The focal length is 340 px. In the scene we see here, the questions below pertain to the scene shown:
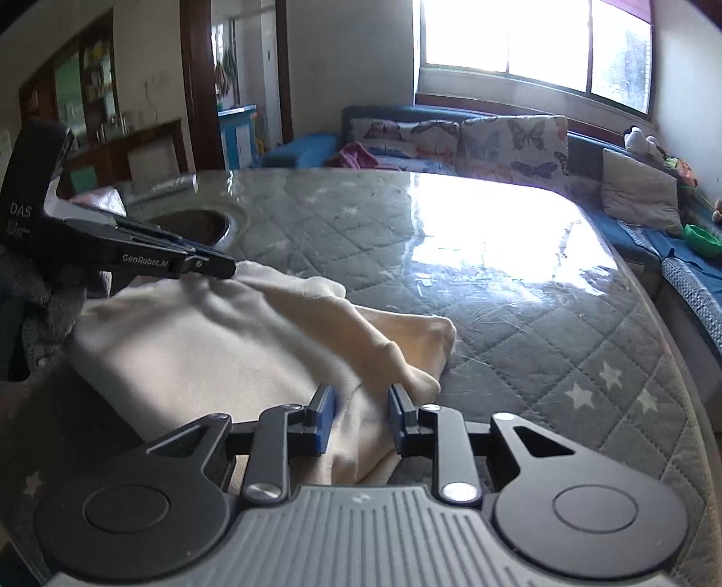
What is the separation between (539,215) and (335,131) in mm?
1798

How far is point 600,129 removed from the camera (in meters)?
1.701

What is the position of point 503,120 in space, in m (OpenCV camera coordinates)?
(0.755, -1.012, 1.459)

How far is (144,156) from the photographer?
2.152m

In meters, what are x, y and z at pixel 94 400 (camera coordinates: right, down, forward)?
(-0.192, 0.064, 0.180)

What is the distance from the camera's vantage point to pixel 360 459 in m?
0.132

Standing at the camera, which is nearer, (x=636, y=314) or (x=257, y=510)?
(x=257, y=510)

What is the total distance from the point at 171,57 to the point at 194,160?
0.911m

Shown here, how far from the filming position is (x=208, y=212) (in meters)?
0.451

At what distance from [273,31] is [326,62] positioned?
2.737m

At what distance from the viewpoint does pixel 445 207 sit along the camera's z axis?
16.78 inches

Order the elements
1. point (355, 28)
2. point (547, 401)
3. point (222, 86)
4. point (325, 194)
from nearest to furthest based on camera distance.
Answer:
point (547, 401) < point (325, 194) < point (355, 28) < point (222, 86)

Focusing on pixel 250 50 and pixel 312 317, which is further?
pixel 250 50

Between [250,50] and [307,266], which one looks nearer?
[307,266]

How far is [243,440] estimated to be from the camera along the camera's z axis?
0.290ft

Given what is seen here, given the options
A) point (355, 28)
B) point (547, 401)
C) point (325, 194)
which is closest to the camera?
point (547, 401)

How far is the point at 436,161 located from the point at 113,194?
5.015ft

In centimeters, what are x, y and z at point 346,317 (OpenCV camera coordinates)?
(-0.8, 0.3, 20.2)

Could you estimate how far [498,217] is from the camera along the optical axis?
0.404 metres

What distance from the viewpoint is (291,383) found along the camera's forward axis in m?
0.162

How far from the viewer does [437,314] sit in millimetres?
247

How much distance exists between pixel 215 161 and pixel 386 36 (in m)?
1.658

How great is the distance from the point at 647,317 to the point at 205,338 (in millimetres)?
380
